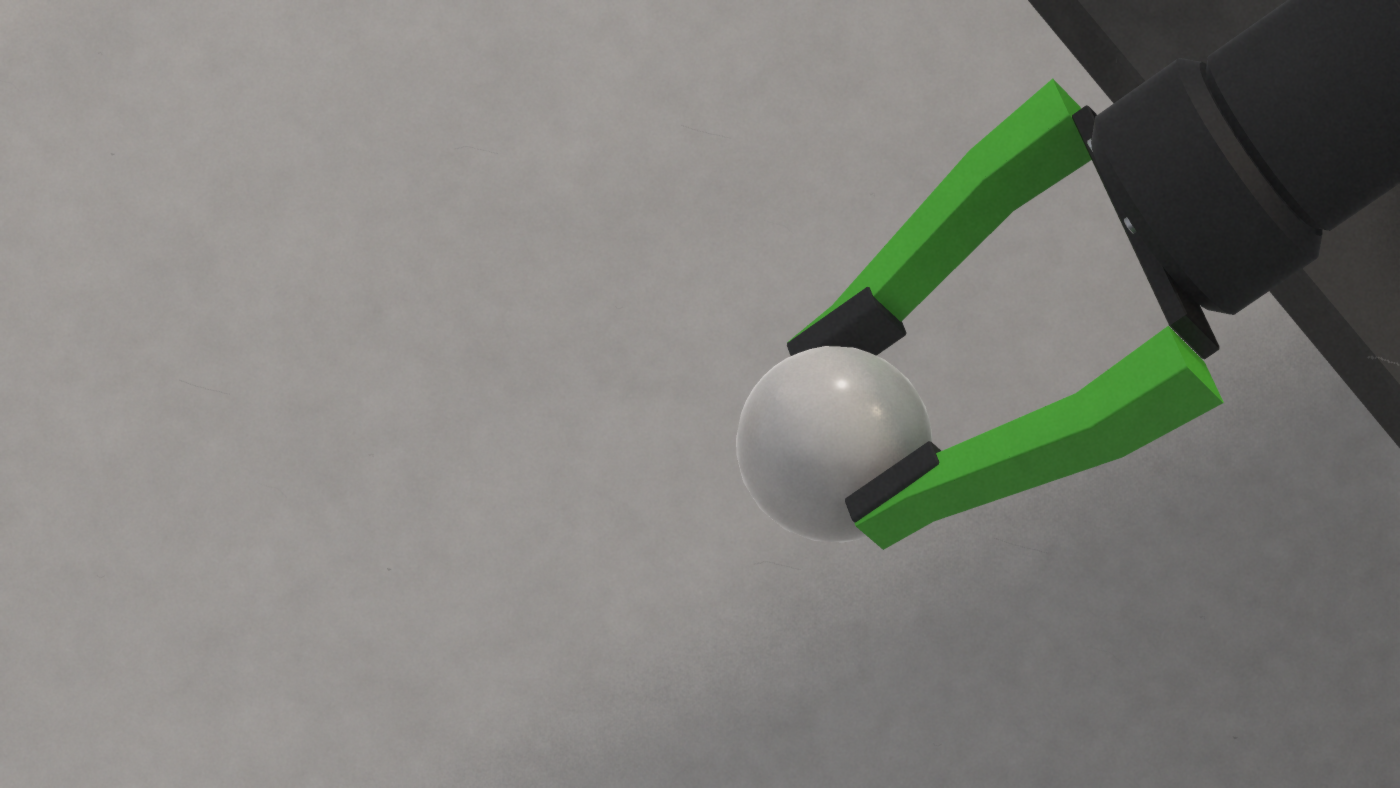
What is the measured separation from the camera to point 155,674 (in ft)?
6.959

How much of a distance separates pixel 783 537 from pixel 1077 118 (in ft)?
2.997

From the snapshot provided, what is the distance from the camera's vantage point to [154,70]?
231.9 cm

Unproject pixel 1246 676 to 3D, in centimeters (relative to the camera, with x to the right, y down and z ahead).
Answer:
(26.4, 13.6, 210.6)

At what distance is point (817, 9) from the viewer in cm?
233.0

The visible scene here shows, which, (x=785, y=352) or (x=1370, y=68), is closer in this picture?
(x=1370, y=68)

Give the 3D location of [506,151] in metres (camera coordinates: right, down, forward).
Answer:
(-0.101, -0.127, 2.285)

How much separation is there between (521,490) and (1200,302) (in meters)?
0.989

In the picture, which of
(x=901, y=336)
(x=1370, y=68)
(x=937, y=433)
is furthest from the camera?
(x=937, y=433)

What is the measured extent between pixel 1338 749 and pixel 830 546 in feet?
0.876

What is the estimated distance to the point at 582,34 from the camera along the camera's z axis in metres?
2.325

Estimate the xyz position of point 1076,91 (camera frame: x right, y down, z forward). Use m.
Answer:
(0.198, -0.159, 2.296)

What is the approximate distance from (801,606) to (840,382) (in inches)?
35.45

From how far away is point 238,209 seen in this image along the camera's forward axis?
2.269m

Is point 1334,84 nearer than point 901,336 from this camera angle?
Yes

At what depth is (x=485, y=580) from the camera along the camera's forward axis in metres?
2.145

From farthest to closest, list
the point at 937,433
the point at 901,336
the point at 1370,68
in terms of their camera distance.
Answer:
1. the point at 937,433
2. the point at 901,336
3. the point at 1370,68

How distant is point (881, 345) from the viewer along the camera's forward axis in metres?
1.278

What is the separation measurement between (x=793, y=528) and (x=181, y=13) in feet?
3.788

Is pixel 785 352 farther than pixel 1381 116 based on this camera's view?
Yes

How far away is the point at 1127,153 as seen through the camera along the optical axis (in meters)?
1.201

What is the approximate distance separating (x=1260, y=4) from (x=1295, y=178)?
34.7cm

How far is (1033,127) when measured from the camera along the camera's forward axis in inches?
49.76
